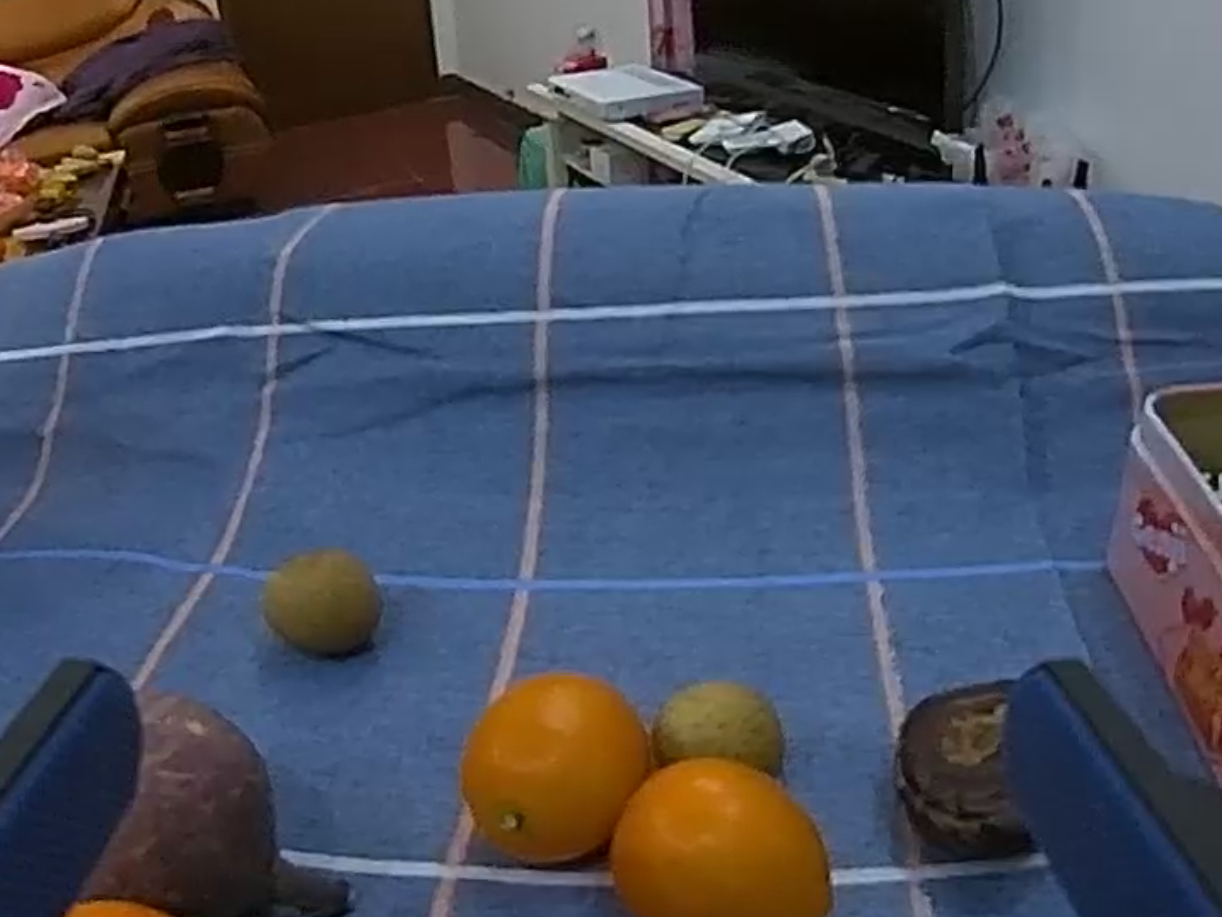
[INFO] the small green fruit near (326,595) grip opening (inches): 1.2
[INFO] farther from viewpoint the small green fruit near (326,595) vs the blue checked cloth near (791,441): blue checked cloth
